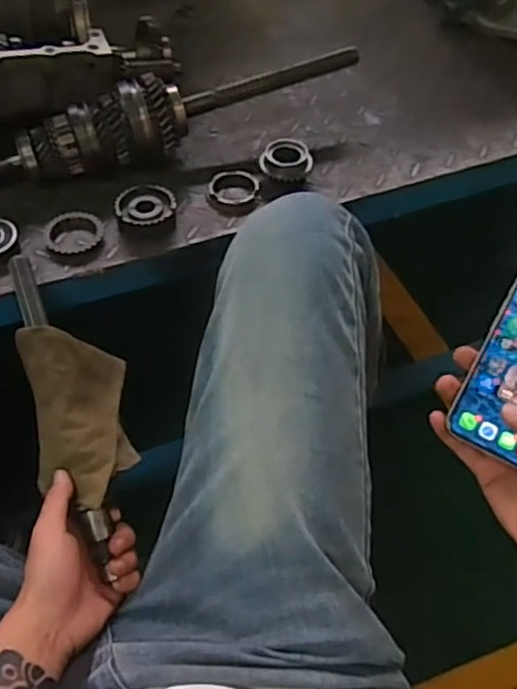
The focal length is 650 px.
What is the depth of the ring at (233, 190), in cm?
63.9
